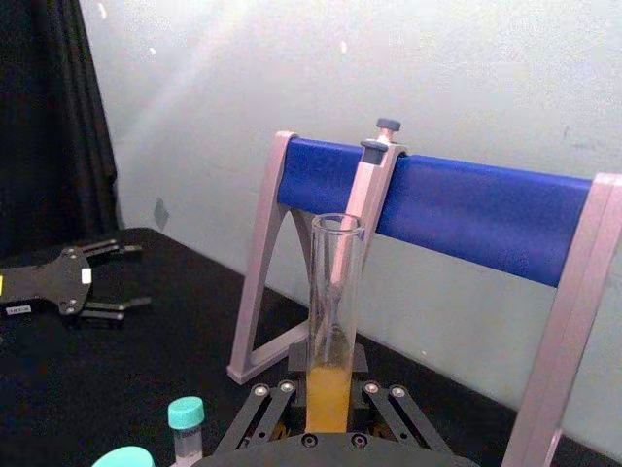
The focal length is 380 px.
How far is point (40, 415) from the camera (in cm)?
38.0
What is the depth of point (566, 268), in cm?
22.7
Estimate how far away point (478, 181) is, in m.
0.26
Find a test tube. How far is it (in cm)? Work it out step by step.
Position in the image: (187, 415)
Opposite edges: (173, 431), (201, 431)
Size in pixels = 201 - 173 = 28 px
Actual size ~ 1.7 cm
Distance from the camera = focal length * actual size / size in pixels = 380 * 1.7 / 28 = 23.1 cm
